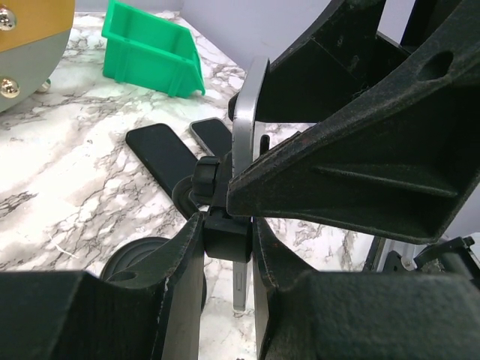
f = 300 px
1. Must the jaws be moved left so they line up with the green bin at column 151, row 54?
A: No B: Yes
B
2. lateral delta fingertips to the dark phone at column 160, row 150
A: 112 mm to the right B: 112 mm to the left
B
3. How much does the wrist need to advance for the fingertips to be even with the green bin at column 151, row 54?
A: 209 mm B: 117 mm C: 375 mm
C
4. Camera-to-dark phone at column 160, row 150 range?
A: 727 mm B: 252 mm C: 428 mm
C
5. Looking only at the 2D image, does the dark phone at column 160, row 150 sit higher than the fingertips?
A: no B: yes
B
